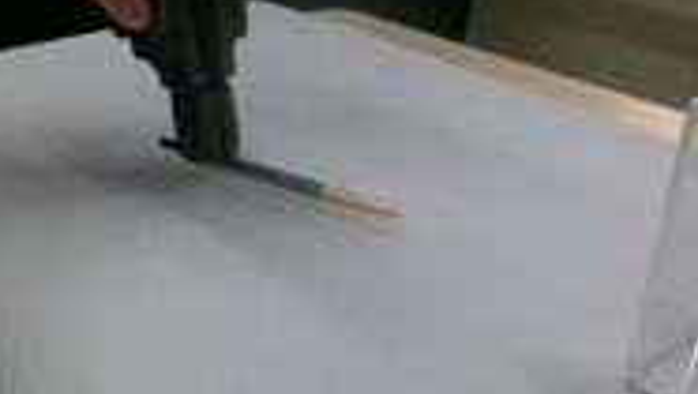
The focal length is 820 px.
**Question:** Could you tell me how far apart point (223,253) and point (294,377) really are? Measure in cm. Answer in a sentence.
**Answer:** distance from point (223,253) to point (294,377) is roughly 9.1 centimeters

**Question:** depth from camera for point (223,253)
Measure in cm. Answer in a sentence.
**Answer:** Seen from the camera, point (223,253) lies at a depth of 35.4 centimeters.

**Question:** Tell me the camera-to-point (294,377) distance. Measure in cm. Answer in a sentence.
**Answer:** Point (294,377) is at a depth of 27.9 centimeters.

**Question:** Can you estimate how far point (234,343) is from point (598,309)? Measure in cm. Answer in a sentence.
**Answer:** The real-world distance between point (598,309) and point (234,343) is approximately 14.2 centimeters.

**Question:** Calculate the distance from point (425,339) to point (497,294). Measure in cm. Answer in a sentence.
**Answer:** Taking depth into account, point (425,339) and point (497,294) are 4.4 centimeters apart.

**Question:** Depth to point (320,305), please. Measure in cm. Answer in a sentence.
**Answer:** From the viewpoint of this photo, point (320,305) is 31.9 centimeters away.

